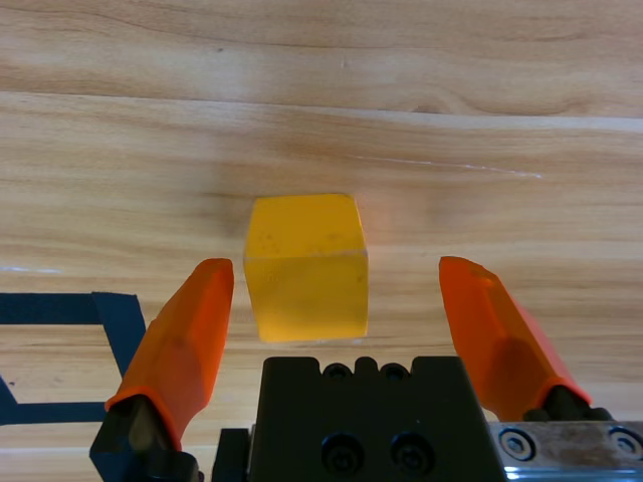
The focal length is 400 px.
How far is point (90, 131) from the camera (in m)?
0.14
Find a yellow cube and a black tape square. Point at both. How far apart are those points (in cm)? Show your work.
Yellow cube: at (306, 266), depth ≈ 12.2 cm
Black tape square: at (110, 321), depth ≈ 18.7 cm
Difference in the image plane ≈ 10.1 cm
Depth difference = 18.7 - 12.2 = 6.5 cm
Distance = sqrt(difference in the image plane^2 + depth difference^2) = sqrt(10.1^2 + 6.5^2) = 12.0 cm
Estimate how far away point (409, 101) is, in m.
0.14
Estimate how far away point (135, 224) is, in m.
0.16
